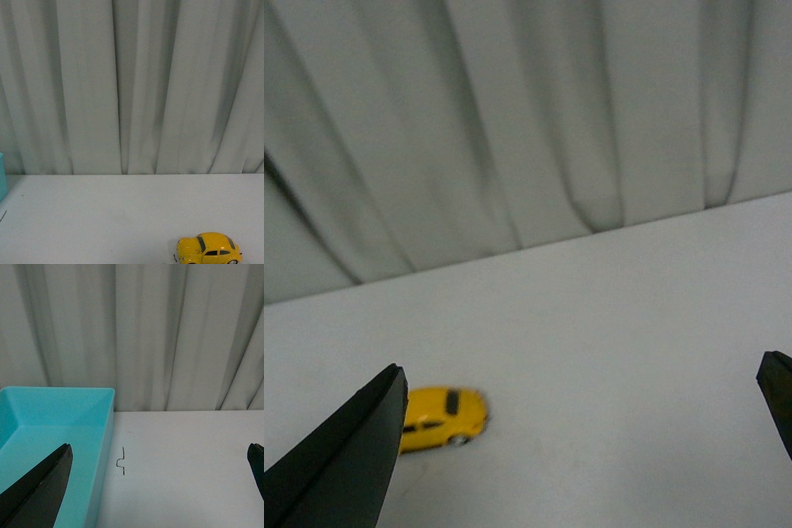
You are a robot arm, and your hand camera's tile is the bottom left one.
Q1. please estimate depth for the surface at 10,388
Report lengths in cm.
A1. 46

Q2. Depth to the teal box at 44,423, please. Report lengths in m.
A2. 0.51

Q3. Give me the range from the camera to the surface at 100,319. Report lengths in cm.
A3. 43

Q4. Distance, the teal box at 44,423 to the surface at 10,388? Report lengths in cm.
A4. 11

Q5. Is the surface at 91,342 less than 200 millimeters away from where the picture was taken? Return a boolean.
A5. False

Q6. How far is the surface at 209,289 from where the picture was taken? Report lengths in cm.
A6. 39

